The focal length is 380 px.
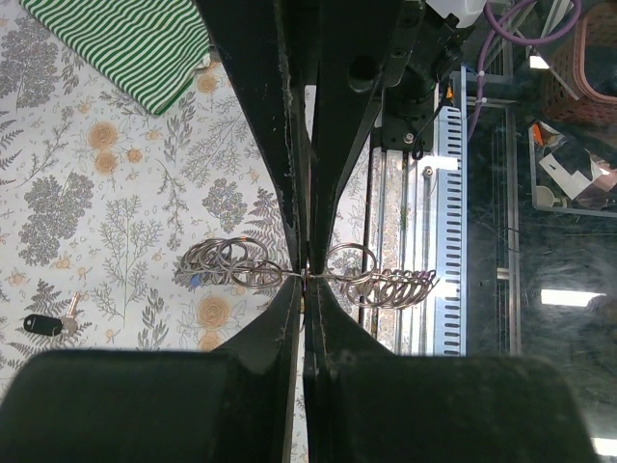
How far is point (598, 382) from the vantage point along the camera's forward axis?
17.93 inches

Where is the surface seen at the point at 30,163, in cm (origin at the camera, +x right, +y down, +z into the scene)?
(-37.8, -9.8, 50.0)

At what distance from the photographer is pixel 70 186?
1.620 feet

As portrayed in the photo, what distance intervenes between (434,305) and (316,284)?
382 mm

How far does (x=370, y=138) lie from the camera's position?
523 millimetres

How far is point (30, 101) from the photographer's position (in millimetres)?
519

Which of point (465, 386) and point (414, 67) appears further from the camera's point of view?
point (414, 67)

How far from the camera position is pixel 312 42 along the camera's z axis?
0.309 ft

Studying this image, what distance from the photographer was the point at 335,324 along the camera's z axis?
0.304ft

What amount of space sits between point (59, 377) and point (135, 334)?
47.8 centimetres

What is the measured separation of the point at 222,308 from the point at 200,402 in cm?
45.2

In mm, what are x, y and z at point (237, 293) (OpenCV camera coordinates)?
(-91, 72, 469)

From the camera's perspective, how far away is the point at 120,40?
53.3 cm

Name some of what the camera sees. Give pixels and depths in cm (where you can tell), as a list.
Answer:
- keyring (227,263)
- table (97,203): 49.0 cm

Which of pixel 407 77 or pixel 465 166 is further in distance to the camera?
pixel 465 166

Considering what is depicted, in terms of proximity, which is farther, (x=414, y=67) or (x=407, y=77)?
(x=407, y=77)

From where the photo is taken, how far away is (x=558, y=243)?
49.7cm

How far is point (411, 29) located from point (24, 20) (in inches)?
26.37
